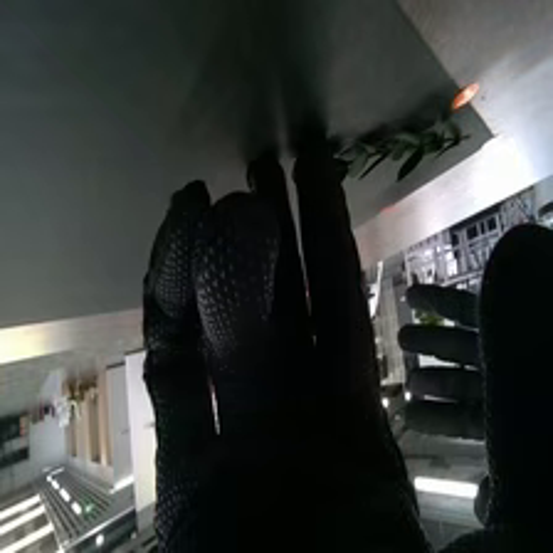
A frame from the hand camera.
From this vantage point, how far off is the spot at pixel (430, 33)?
Options: 4.5 inches | 2.3 inches
Answer:
4.5 inches
From this vantage point, how far off is the spot at pixel (435, 102)?
Options: 0.7 inches | 3.0 inches | 6.2 inches | 1.5 inches
Answer:
6.2 inches
From this vantage point, how far off is the spot at pixel (430, 30)?
Options: 4.5 inches | 8.3 inches
Answer:
4.5 inches
Tell me the distance between the spot at pixel (435, 102) and the spot at pixel (430, 33).
Options: 1.9 inches | 3.7 inches
Answer:
1.9 inches
